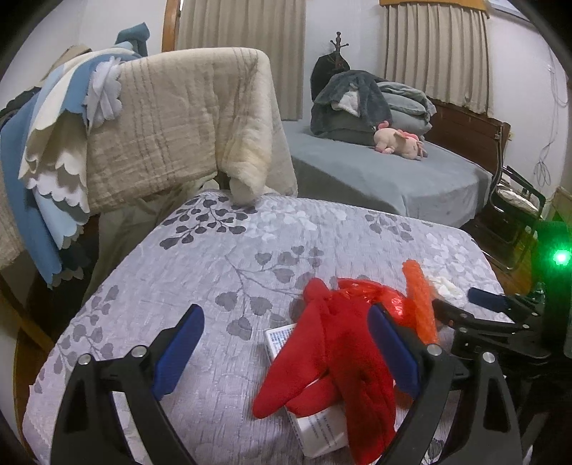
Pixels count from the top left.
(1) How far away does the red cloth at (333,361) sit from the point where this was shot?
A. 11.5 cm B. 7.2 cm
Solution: A. 11.5 cm
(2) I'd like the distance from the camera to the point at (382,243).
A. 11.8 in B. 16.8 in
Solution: A. 11.8 in
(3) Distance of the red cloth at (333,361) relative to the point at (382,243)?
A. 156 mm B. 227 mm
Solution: B. 227 mm
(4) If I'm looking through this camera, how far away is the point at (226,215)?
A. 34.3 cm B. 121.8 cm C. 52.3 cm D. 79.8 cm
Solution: A. 34.3 cm
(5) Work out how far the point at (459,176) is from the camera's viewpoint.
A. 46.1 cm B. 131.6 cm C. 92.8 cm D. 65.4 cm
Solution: C. 92.8 cm
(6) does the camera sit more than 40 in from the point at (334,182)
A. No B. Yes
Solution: A. No
